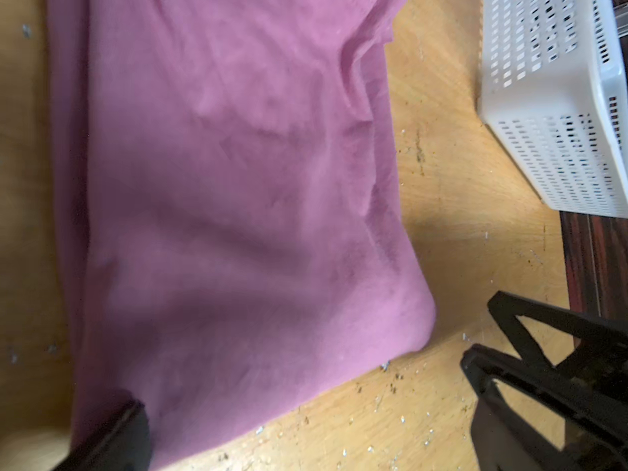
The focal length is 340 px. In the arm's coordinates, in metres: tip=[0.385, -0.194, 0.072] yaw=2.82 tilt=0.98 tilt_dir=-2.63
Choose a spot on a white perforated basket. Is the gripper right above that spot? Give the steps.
White perforated basket: at (554, 110)
Going straight down, the gripper lands at: (238, 390)
Gap right in the picture ≈ 0.274 m
Gap up in the picture ≈ 0.175 m
Picture right, in the arm's axes = (cos(yaw), sin(yaw)) = (cos(2.82), sin(2.82)) = (-0.949, 0.316)
Picture up, in the arm's axes = (-sin(yaw), cos(yaw)) = (-0.316, -0.949)
Move = gap right * picture right + gap up * picture up = 0.274 * (-0.949, 0.316) + 0.175 * (-0.316, -0.949) = (-0.315, -0.079) m
Target = tip + move = (0.385, -0.194) + (-0.315, -0.079) = (0.070, -0.273) m
Distance to move = sqrt((-0.315)^2 + (-0.079)^2) = 0.325 m
Lined up (within 0.02 m)? 0.325 >= 0.02, so no
